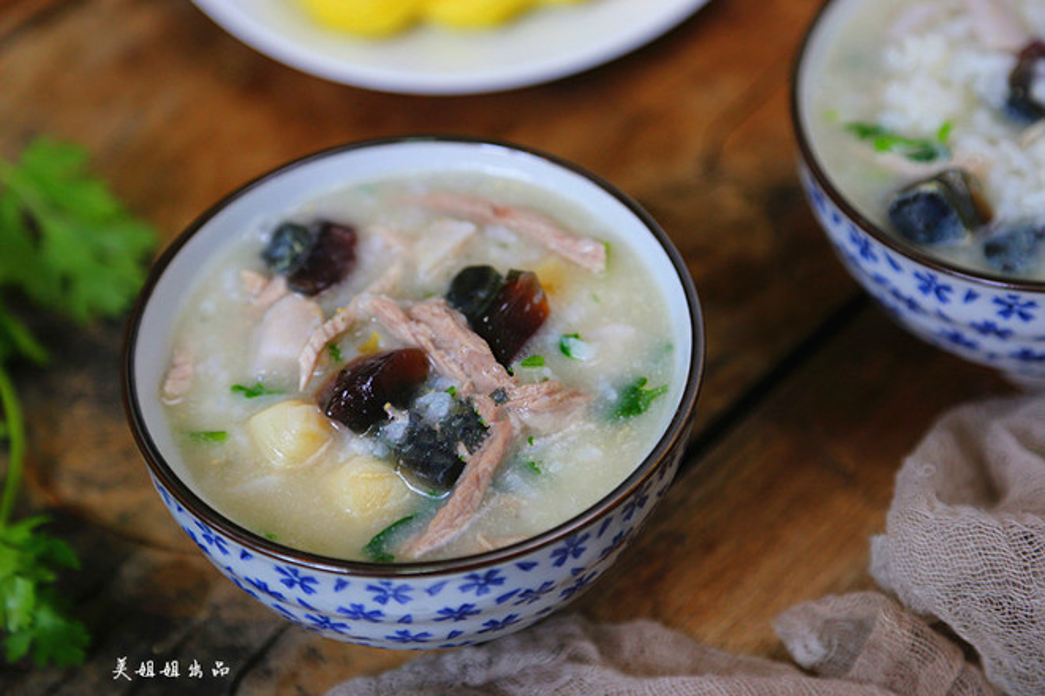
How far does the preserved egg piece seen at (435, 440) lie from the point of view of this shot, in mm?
367 mm
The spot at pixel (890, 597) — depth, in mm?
398 mm
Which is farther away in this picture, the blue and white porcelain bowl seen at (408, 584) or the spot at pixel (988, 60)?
the spot at pixel (988, 60)
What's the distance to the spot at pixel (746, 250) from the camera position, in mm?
468 mm
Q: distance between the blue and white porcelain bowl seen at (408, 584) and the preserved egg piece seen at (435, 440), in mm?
39 mm
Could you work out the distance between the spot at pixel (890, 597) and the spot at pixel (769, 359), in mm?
74 mm
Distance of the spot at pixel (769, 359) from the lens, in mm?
445 mm
